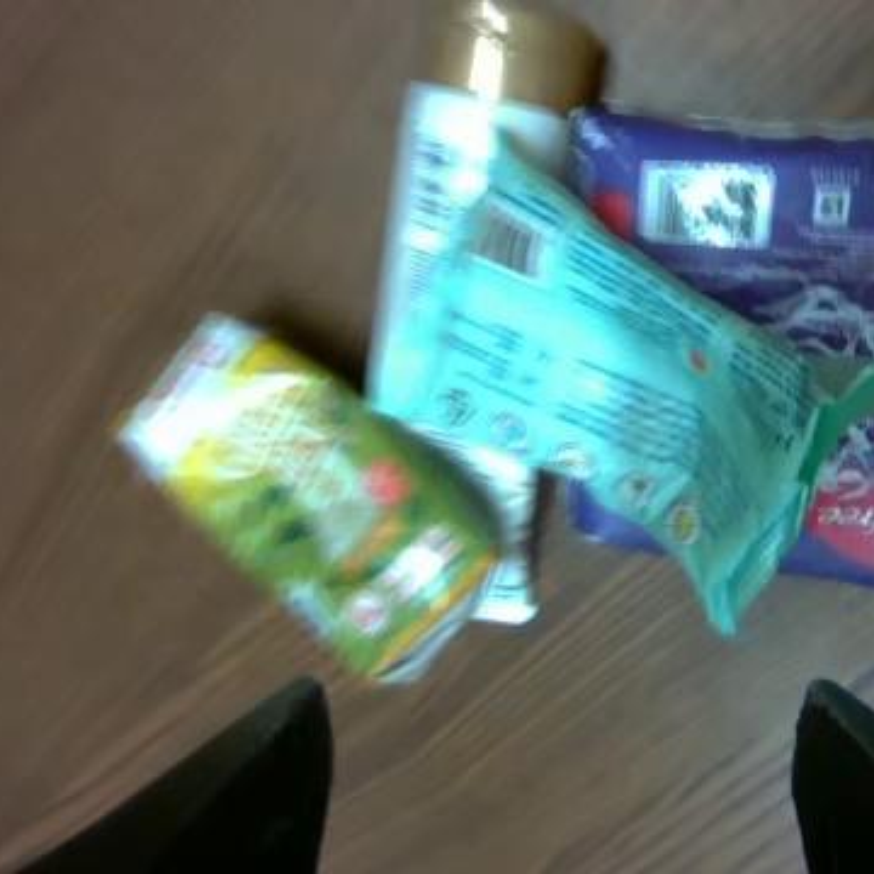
Prompt: How far is the teal packet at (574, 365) from my fingertips in centimeters? Roughly is fine. Spell it out.
Response: Twelve centimetres.

